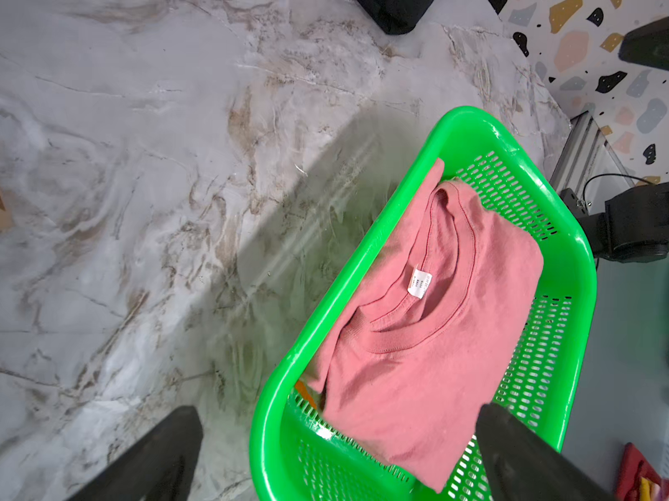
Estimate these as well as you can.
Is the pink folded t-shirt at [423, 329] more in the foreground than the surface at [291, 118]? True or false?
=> True
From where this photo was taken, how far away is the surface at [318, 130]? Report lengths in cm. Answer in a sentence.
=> In this image, the depth of the surface at [318, 130] is roughly 32.1 centimeters.
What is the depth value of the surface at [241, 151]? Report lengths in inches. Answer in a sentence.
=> The surface at [241, 151] has a depth from the camera of 11.1 inches.
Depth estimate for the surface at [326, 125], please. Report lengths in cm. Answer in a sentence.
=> The camera sees the surface at [326, 125] at a depth of 32.7 centimeters.
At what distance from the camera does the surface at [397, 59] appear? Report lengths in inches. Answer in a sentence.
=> The camera sees the surface at [397, 59] at a depth of 15.3 inches.
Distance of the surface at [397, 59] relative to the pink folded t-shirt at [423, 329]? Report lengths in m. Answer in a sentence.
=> The direct distance between the pink folded t-shirt at [423, 329] and the surface at [397, 59] works out to 0.340 meters.
